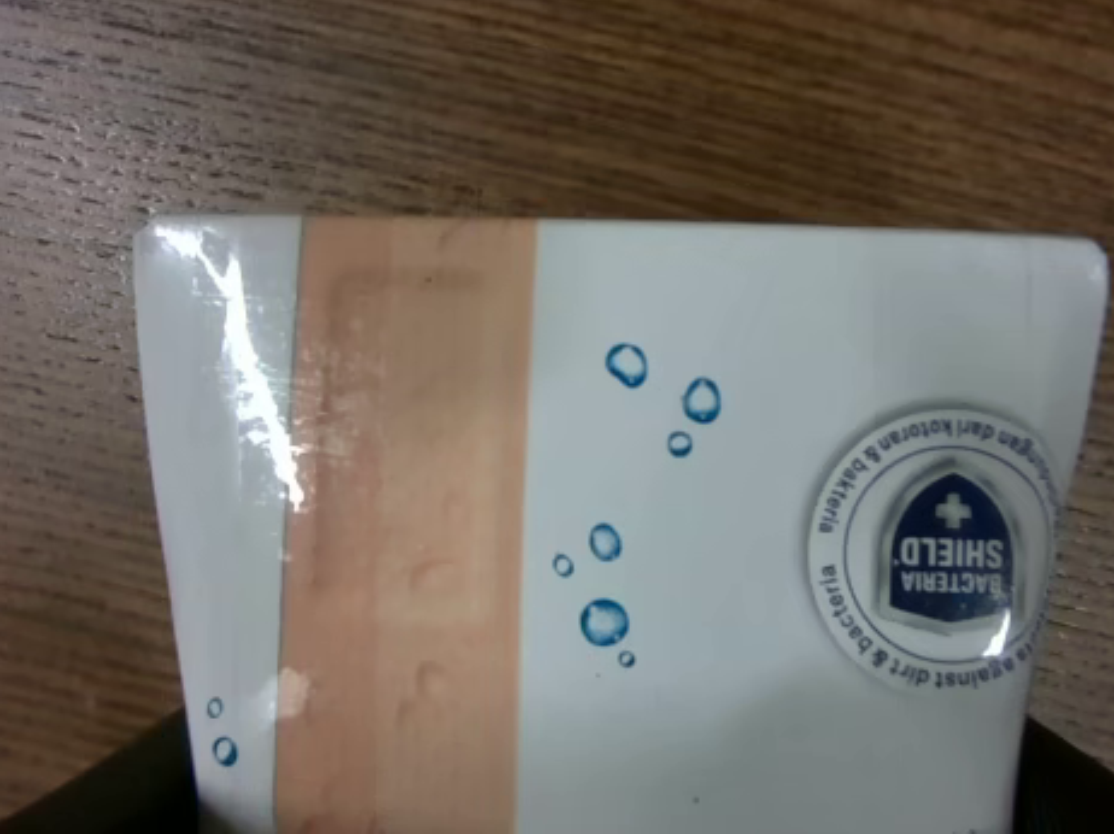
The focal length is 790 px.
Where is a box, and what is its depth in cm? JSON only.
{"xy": [649, 497], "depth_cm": 6.1}
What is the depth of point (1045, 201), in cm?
10.1
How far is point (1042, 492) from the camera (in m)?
0.063
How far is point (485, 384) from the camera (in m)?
0.061
